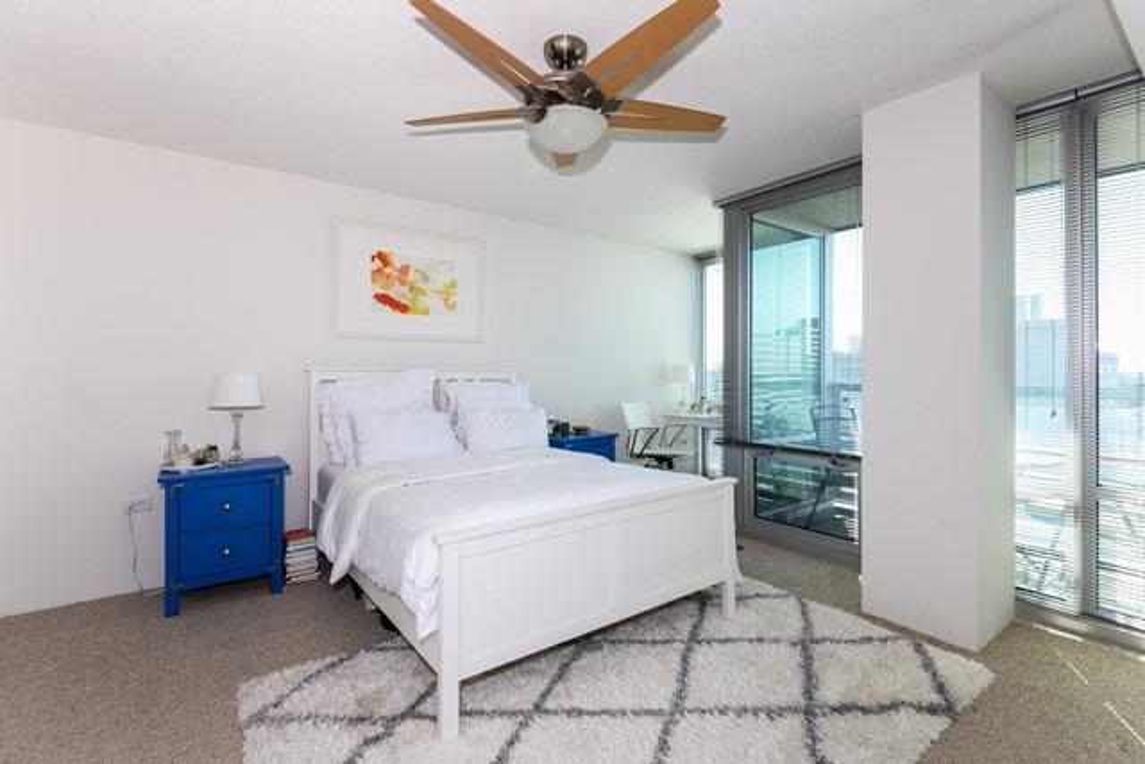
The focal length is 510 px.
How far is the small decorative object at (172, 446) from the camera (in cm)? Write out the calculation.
Endpoints: (174, 429), (171, 467)
Physical size ≈ 19.8 cm
Apparent size = sqrt((174 - 171)^2 + (467 - 429)^2) = 38 px
Distance = focal length * physical size / apparent size = 510 * 19.8 / 38 = 265.7 cm
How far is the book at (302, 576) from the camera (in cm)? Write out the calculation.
Endpoints: (285, 578), (320, 574)
Physical size ≈ 20.6 cm
Apparent size = sqrt((320 - 285)^2 + (578 - 574)^2) = 35 px
Distance = focal length * physical size / apparent size = 510 * 20.6 / 35 = 300.2 cm
